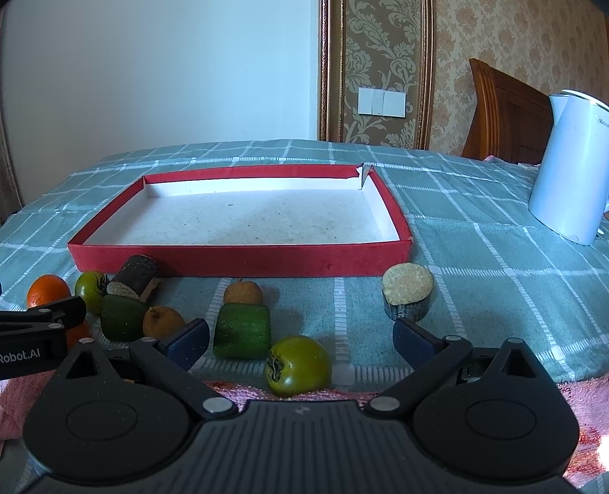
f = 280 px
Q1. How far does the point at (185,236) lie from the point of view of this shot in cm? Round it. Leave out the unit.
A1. 27

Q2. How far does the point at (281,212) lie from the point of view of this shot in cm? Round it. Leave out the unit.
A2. 32

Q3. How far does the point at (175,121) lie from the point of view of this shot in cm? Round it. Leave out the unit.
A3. 78

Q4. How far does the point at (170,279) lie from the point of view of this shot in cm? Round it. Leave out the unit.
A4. 22

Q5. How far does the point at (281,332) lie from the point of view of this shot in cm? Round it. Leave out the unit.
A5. 18

